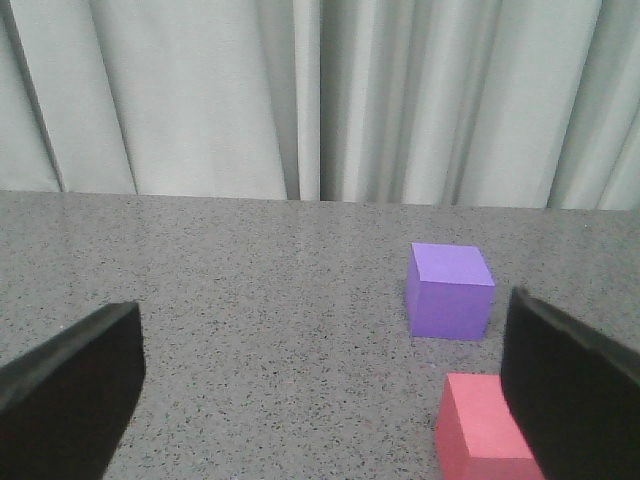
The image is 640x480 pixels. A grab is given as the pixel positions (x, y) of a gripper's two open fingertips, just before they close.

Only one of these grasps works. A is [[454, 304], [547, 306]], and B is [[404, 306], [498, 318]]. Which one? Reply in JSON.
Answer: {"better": "B", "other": "finger_hits_object"}

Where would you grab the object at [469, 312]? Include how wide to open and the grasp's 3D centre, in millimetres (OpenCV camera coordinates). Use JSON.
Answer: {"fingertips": [[394, 280], [496, 296]], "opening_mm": 89, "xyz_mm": [111, 63, 441]}

